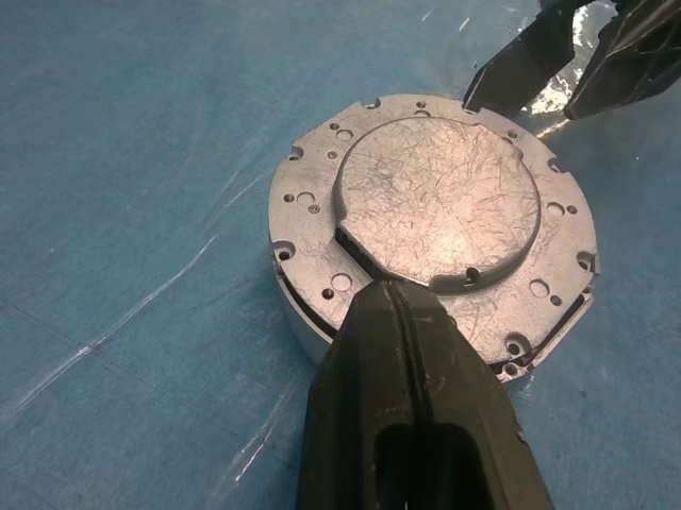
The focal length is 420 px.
Tell me how far into the scene the lid at x=439, y=207 sits, measured from the camera. Roughly is fine. Spell it out. One hundred fourteen millimetres.
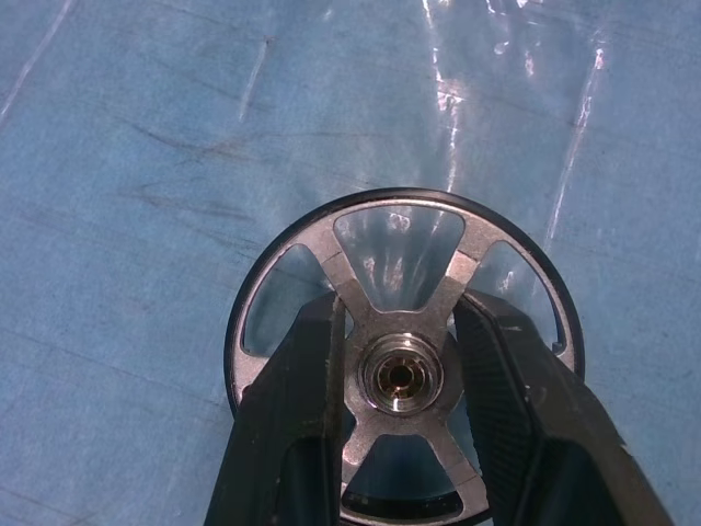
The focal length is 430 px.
Tell me how far into the scene the spoked rotor at x=402, y=367 sits, measured from the camera. Roughly is fine. Spell it out. Ninety-one millimetres.
